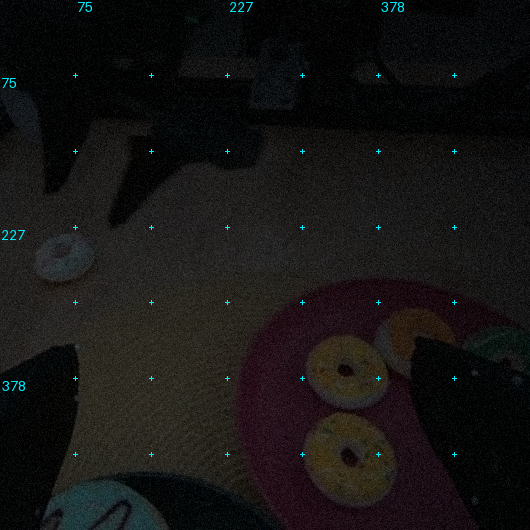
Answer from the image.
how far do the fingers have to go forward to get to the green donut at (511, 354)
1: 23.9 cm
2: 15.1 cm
2
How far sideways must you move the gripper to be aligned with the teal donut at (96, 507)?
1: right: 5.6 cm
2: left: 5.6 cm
2
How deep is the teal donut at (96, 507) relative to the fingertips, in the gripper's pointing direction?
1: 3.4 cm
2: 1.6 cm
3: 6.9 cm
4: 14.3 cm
3
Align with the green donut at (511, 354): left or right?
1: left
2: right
2
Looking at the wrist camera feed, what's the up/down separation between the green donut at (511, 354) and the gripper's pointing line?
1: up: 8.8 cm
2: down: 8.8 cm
2
